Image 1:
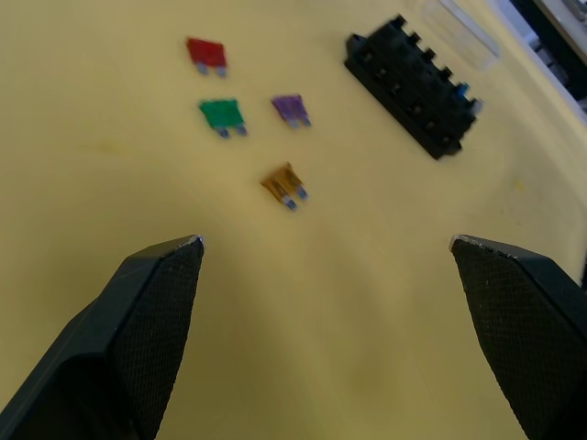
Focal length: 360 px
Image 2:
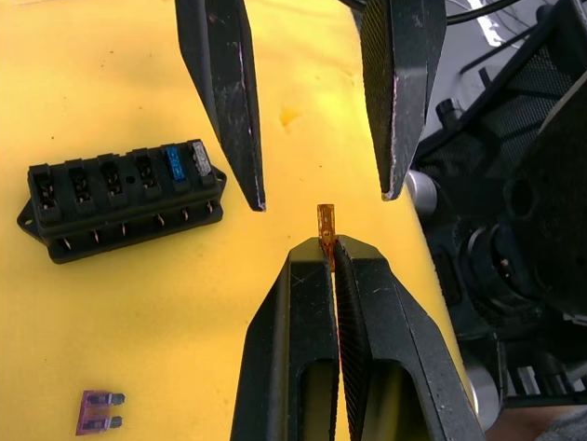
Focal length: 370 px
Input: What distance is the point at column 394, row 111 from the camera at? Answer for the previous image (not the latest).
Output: Looks like 0.245 m.
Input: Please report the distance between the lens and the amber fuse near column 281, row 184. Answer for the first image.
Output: I'd estimate 0.166 m.
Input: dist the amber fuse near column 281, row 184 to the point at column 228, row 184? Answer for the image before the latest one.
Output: ~0.025 m
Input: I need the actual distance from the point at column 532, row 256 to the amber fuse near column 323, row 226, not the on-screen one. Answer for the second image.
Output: Best guess: 0.269 m.
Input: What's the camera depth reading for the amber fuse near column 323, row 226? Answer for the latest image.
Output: Its depth is about 0.098 m.
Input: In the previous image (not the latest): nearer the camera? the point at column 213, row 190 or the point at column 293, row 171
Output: The point at column 213, row 190 is closer.
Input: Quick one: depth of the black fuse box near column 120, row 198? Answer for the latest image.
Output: It's 0.177 m away.
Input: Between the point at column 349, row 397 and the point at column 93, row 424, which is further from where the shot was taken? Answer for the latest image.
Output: That's the point at column 93, row 424.
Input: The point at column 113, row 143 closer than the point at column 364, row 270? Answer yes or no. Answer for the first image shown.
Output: Yes.
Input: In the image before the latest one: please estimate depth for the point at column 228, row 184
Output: 0.154 m.
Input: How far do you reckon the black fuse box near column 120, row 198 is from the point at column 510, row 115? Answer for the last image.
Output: Best guess: 0.567 m.
